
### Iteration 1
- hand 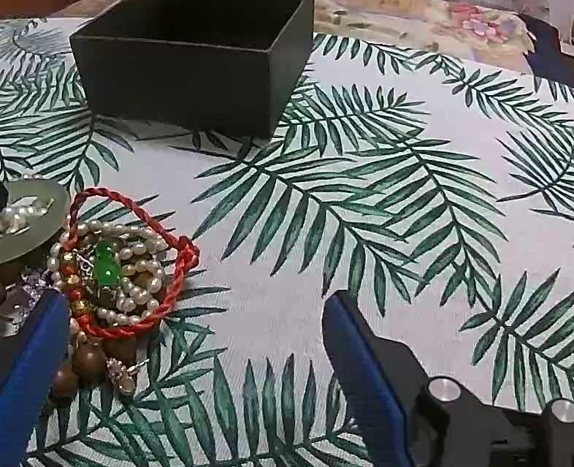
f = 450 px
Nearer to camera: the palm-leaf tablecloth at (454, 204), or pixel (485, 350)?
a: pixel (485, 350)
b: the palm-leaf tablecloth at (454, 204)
a


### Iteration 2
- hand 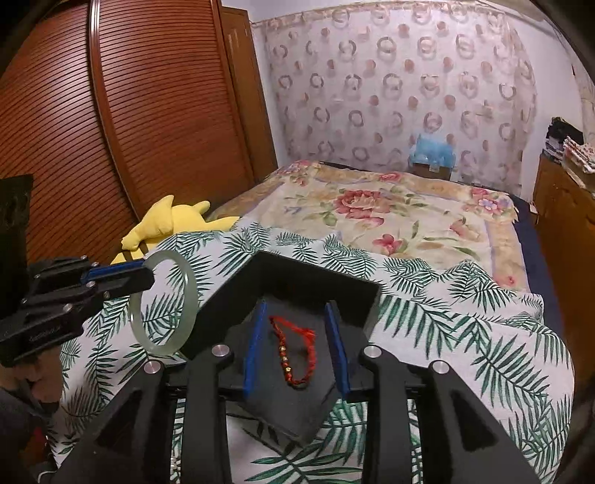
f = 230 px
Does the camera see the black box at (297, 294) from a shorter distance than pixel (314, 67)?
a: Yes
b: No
a

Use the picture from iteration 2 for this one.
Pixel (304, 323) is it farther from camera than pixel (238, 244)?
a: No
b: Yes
a

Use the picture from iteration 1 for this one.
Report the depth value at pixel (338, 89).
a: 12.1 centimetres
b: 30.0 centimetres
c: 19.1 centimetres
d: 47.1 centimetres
b

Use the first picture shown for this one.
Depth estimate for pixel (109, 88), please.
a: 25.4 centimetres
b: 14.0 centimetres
a

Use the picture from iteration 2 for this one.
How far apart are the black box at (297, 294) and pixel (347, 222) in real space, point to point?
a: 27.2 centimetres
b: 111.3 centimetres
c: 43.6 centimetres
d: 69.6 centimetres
d

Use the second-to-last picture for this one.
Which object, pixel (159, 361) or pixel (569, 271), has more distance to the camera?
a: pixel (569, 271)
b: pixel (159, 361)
a

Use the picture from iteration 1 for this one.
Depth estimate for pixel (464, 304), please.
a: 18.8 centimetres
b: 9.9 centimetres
a

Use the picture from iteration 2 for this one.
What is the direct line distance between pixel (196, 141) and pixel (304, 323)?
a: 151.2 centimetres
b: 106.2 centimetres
b

